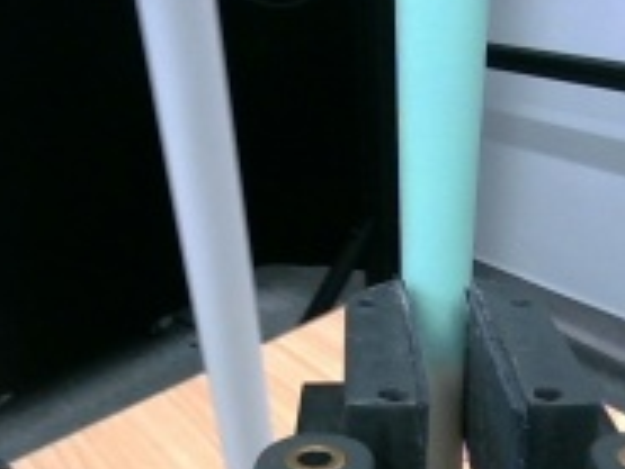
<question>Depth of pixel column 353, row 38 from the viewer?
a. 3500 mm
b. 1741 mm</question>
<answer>b.</answer>
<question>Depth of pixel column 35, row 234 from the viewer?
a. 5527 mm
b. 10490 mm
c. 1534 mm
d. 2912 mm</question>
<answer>c.</answer>
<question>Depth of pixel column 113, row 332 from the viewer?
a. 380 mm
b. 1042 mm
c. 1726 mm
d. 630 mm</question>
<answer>c.</answer>
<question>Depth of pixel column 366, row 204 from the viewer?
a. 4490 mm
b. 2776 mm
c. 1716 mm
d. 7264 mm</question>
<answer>c.</answer>
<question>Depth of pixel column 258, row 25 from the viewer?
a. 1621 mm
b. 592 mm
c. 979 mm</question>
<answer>a.</answer>
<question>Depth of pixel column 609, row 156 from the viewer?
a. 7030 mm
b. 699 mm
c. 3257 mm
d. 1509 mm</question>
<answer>d.</answer>
